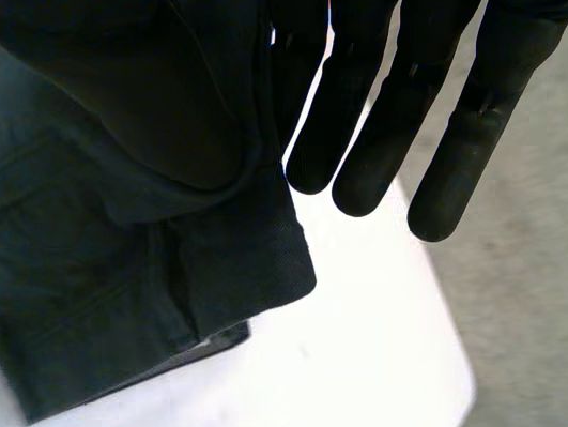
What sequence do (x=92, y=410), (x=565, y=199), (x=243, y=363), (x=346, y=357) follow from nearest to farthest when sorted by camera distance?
(x=92, y=410) < (x=243, y=363) < (x=346, y=357) < (x=565, y=199)

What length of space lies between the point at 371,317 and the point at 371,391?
0.093m

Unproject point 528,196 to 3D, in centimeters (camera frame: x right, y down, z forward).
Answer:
(37.5, -2.6, 62.6)

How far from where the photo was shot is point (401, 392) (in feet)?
1.778

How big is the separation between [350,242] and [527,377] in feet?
1.310

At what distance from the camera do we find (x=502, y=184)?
2.123 ft

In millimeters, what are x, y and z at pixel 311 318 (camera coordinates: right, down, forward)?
(31, 116, 463)

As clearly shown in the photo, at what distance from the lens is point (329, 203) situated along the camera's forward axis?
0.563 metres

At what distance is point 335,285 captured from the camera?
0.512 metres

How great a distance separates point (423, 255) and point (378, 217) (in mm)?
141

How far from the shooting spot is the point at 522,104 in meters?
0.613

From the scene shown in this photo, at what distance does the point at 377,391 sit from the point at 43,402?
37.8 centimetres

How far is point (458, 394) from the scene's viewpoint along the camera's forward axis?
65.7cm

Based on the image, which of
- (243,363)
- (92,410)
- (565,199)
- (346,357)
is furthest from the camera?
(565,199)

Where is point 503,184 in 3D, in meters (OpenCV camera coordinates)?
(0.344, -0.045, 0.646)

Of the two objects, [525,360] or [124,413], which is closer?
[124,413]

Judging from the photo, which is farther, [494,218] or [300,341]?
[494,218]

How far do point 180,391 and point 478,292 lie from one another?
1.806 ft

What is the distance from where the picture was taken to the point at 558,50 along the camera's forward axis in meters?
0.575

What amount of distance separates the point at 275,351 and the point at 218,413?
3.34 inches

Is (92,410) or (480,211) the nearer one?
(92,410)

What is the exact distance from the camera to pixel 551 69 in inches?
23.00

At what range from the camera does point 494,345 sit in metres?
0.690
